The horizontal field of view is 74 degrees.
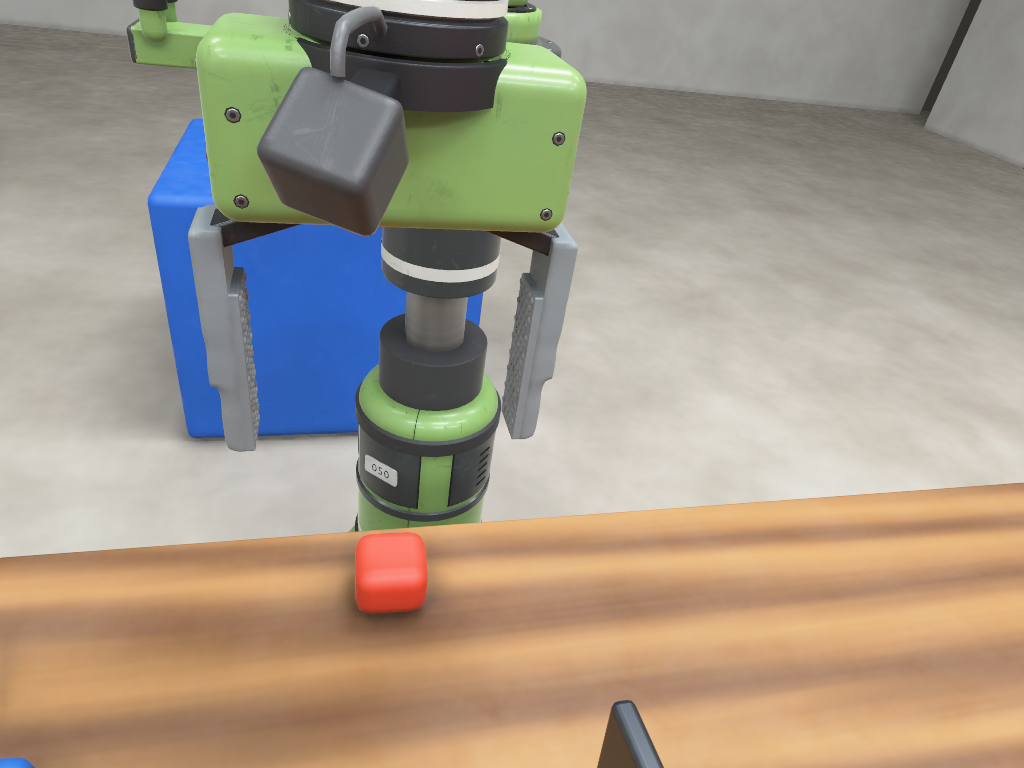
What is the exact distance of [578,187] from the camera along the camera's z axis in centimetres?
328.1

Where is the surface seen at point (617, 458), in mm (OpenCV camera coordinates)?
(251, 177, 1625)

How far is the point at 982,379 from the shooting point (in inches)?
86.64

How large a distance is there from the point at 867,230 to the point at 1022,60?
10.166ft

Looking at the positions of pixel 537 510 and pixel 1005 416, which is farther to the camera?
pixel 1005 416

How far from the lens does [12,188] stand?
7.963ft

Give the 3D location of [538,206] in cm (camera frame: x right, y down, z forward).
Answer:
(0.9, -5.8, 22.2)

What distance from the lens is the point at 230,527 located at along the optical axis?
1300 mm

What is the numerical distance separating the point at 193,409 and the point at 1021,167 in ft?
19.51

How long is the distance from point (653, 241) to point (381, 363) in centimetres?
231.7

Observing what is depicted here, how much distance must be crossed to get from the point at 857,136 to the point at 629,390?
4.47 m

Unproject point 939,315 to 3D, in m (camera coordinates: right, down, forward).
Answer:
(1.619, -0.259, 2.582)

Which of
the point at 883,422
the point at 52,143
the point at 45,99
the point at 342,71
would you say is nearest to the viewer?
the point at 342,71

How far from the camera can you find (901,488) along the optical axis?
1.67m

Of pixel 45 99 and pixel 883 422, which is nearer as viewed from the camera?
pixel 883 422

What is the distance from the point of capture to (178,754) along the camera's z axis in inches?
10.40

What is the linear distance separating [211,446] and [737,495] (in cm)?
118.0

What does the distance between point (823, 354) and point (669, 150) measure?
7.556 feet

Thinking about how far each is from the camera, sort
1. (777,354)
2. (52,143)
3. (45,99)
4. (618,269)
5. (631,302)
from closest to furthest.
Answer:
(777,354) → (631,302) → (618,269) → (52,143) → (45,99)

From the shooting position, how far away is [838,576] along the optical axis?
0.39 metres

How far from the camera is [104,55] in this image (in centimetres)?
419.0

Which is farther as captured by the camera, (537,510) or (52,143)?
(52,143)

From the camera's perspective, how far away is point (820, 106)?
6.09 meters
